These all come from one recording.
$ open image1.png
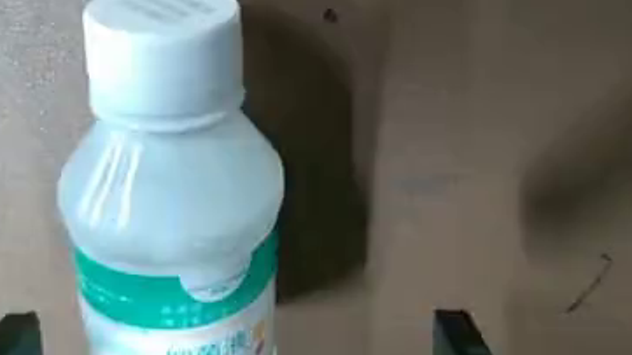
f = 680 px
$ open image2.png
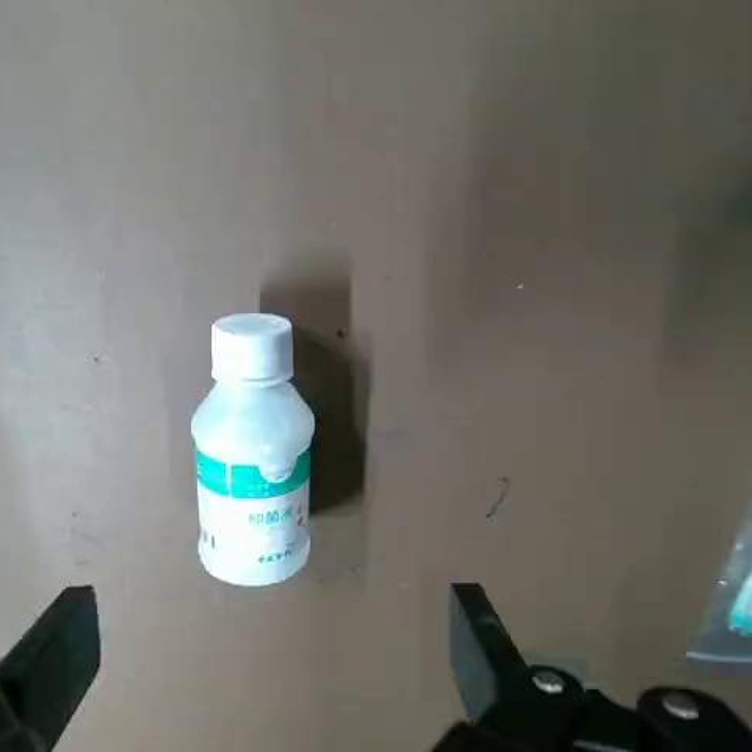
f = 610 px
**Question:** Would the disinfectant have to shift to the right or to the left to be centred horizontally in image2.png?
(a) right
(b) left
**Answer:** a

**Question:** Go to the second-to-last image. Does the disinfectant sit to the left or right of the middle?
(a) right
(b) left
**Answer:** b

